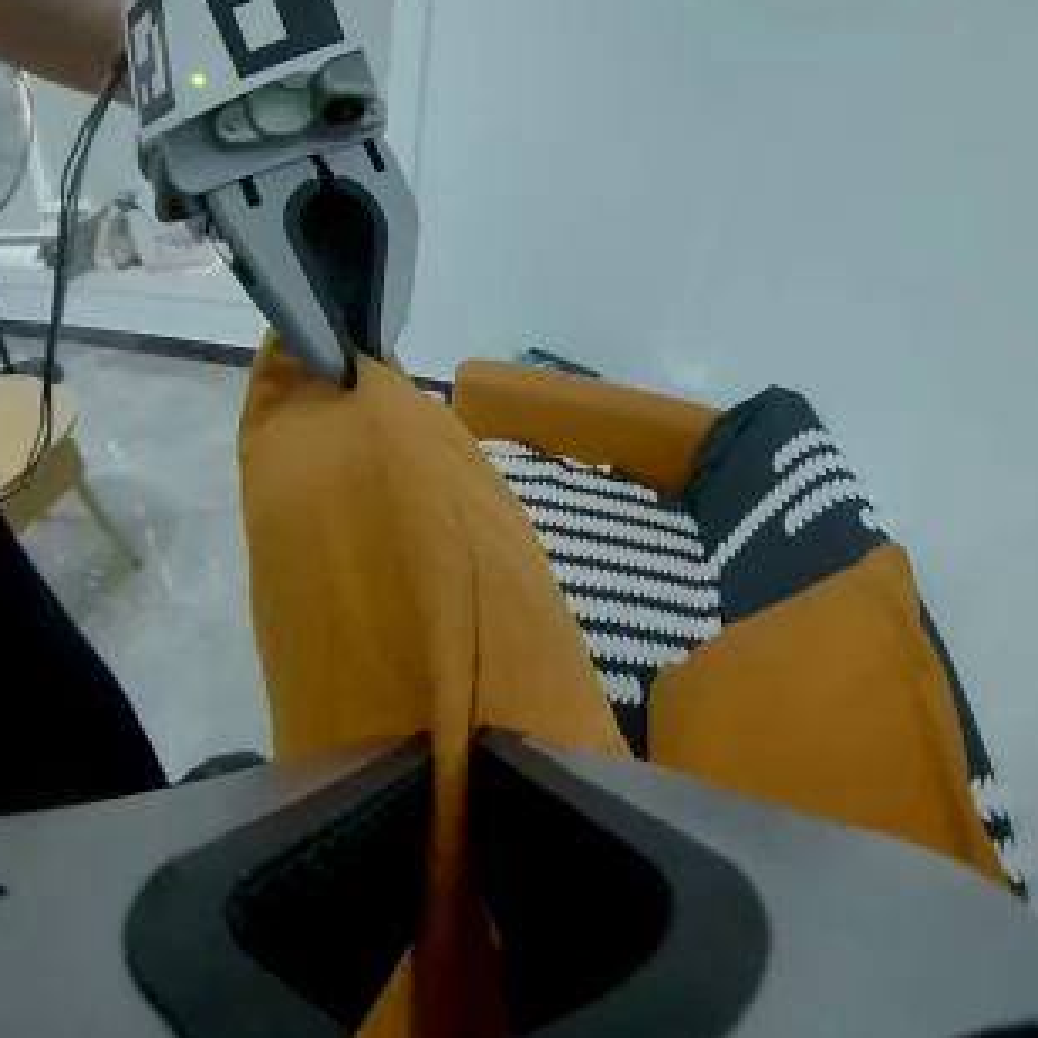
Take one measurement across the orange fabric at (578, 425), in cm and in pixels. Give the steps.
Actual span ≈ 17.5 cm
Edge pixels: (571, 457), (590, 378)
Apparent span = √((590 - 571)² + (457 - 378)²) = 81 px
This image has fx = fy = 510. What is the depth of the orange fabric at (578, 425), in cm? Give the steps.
Depth = focal length × actual span / apparent span = 510 × 17.5 / 81 = 110.2 cm
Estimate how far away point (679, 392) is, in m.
1.556
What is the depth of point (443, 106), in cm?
129.3
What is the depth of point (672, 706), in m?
0.626
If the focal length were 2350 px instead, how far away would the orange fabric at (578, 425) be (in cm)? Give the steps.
Depth = focal length × actual span / apparent span = 2350 × 17.5 / 81 = 507.7 cm
